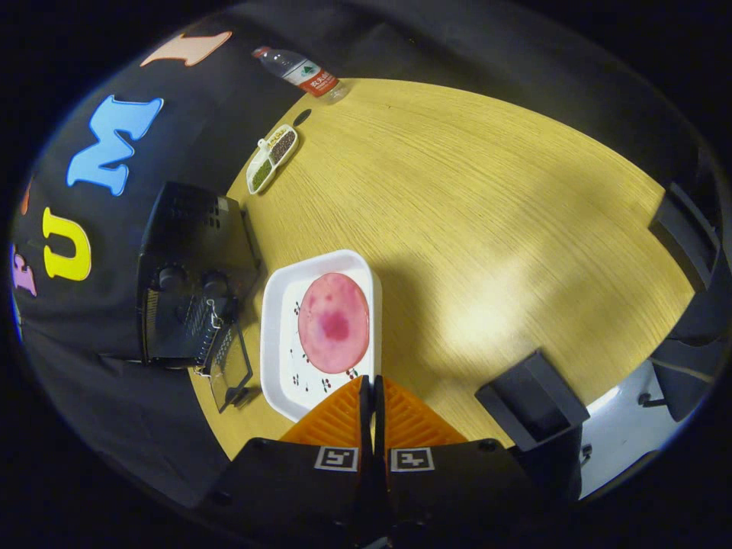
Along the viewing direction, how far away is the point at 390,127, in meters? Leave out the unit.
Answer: 0.26
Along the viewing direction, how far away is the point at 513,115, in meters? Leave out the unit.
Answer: 0.15
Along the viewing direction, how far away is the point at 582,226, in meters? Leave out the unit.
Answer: 0.11
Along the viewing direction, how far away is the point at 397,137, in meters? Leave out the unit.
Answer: 0.25
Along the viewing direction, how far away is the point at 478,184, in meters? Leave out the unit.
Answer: 0.17
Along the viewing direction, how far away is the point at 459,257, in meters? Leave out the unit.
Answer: 0.16
